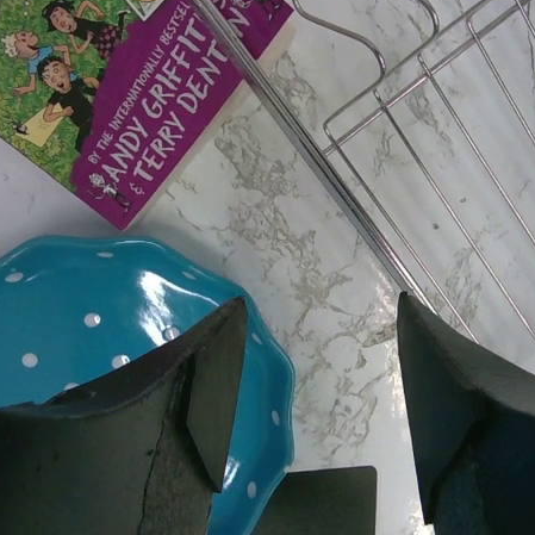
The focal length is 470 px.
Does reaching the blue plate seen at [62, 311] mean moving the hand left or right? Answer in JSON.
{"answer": "left"}
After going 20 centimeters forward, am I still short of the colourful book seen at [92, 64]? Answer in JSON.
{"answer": false}
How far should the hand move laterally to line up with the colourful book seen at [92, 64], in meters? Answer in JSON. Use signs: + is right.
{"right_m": -0.103}
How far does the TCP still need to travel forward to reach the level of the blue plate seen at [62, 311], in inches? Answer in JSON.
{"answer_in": 1.9}
